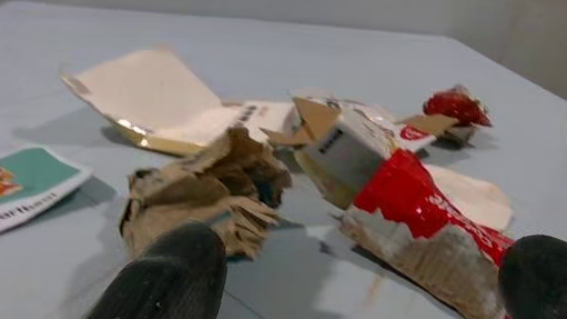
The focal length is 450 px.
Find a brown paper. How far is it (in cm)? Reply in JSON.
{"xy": [216, 186], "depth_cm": 16.6}
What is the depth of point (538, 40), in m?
0.953
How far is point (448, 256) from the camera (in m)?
0.230
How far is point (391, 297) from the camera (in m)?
0.229
